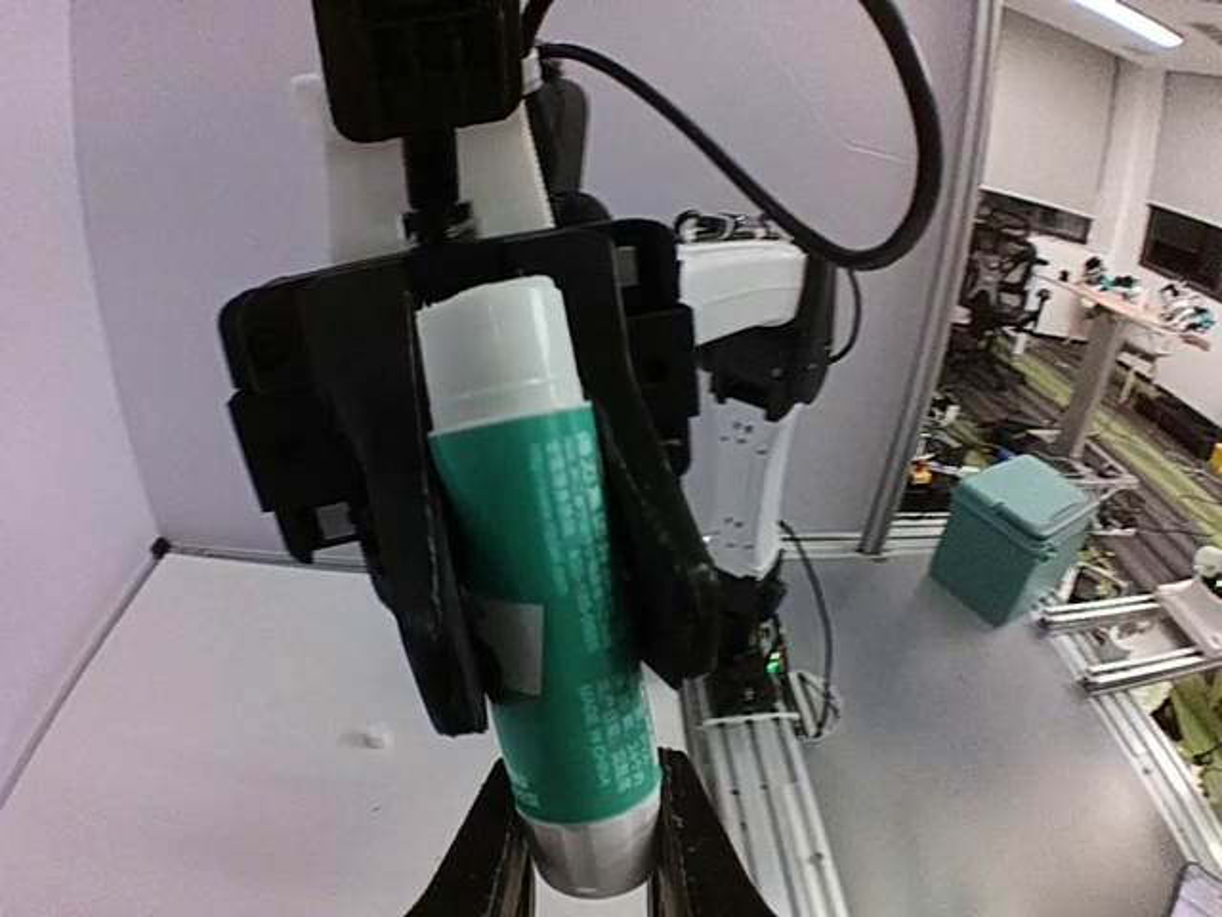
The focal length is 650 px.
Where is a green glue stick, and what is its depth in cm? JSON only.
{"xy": [516, 434], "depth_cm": 6.8}
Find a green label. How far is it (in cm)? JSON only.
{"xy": [524, 478], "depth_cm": 6.9}
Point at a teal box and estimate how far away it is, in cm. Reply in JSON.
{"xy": [1020, 520], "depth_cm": 68.9}
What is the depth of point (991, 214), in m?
3.797
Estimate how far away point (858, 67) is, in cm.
57.3
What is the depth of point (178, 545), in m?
0.836
